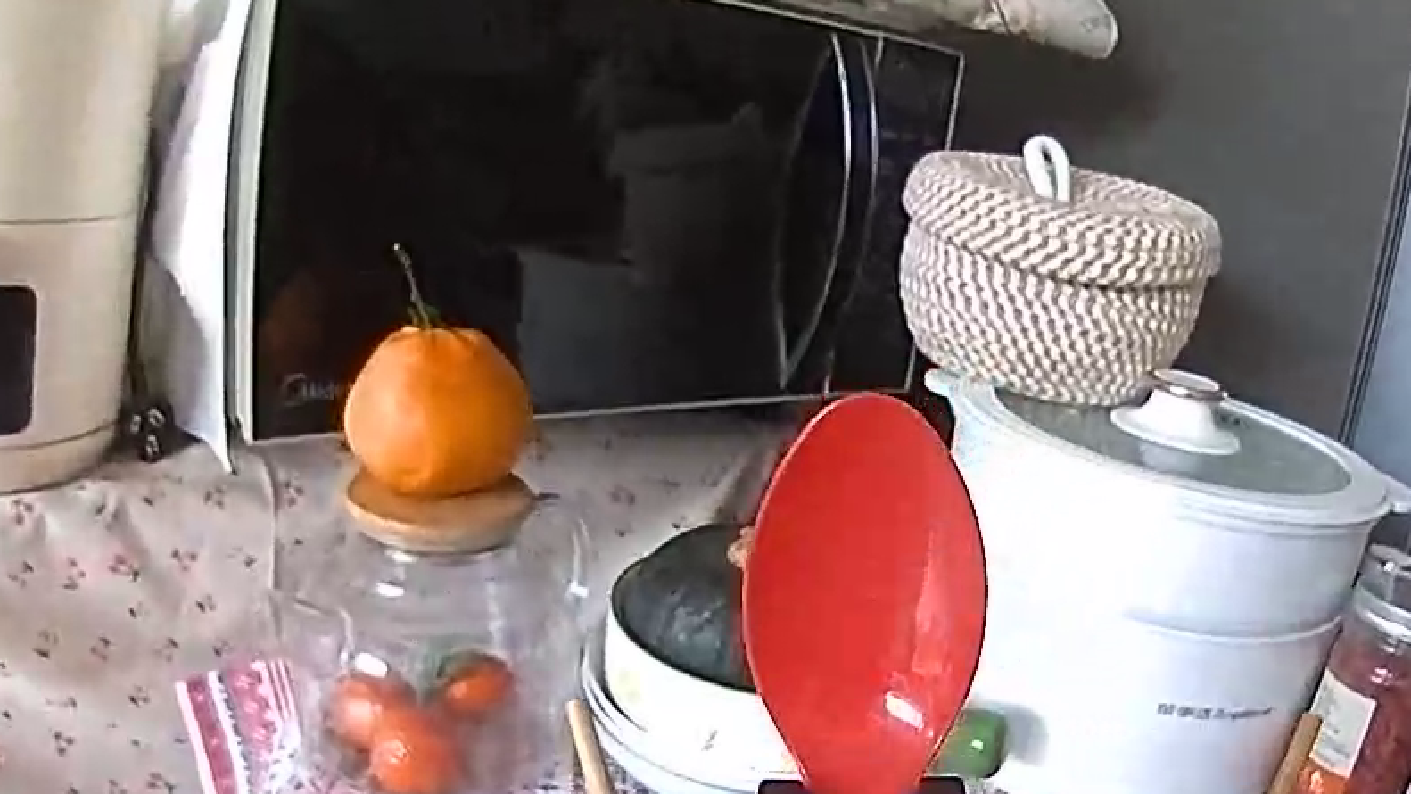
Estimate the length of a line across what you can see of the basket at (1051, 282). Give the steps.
Real span ~ 15.7 cm
Edge pixels: (908, 215), (1188, 332)
Apparent span = sqrt((1188 - 908)**2 + (332 - 215)**2) = 303 px
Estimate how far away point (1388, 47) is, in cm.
65.4
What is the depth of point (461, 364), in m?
0.43
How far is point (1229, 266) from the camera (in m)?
0.78
